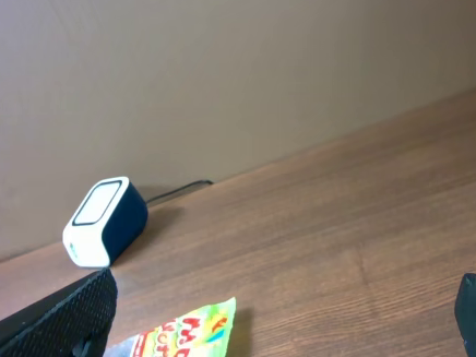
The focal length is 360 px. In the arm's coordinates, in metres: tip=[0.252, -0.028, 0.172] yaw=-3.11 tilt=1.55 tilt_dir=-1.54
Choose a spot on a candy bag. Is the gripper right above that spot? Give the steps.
Candy bag: pixel (191, 336)
Going straight down, the gripper lands: below the picture
Offset right in the picture ≈ -0.145 m
Offset up in the picture ≈ 0.140 m
Picture right, in the arm's axes = (cos(yaw), sin(yaw)) = (cos(-3.11), sin(-3.11)) = (-1.000, -0.032)
Picture up, in the arm's axes = (-sin(yaw), cos(yaw)) = (0.032, -1.000)
Move = offset right × picture right + offset up × picture up = -0.145 × (-1.000, -0.032) + 0.140 × (0.032, -1.000) = (0.149, -0.135) m
New position = tip + move = (0.252, -0.028) + (0.149, -0.135) = (0.401, -0.163) m
Length of the move = √(0.149² + (-0.135)²) = 0.201 m
Lined up (within 0.02 m)? 0.201 ≥ 0.02, so no
